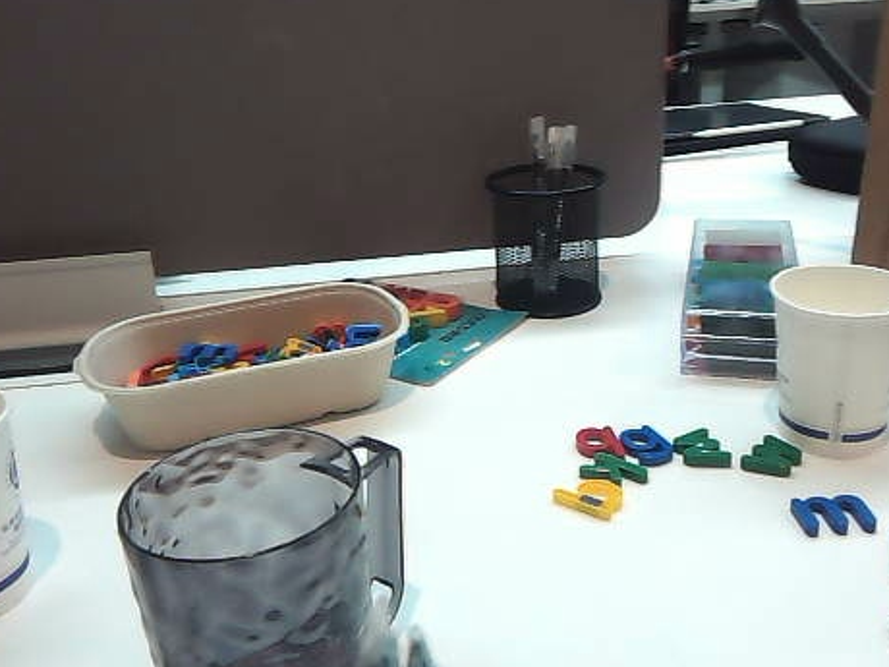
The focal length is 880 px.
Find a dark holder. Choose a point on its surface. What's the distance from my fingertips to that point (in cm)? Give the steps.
Where the fingertips would meet: at (398, 652), depth ≈ 9.6 cm
Dark holder: at (544, 205), depth ≈ 63.3 cm
Ahead = object depth - fingertip depth = 63.3 - 9.6 = 53.7 cm
Right of the fingertips ≈ 5.5 cm
Down from the fingertips ≈ -11.3 cm
Straight-line distance = √(ahead² + right² + down²) = √(53.7² + 5.5² + (-11.3)²) = 55.2 cm
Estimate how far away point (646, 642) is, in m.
0.345
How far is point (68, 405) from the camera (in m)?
0.556
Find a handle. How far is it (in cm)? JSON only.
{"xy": [381, 472], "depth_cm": 32.6}
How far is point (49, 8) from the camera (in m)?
0.628
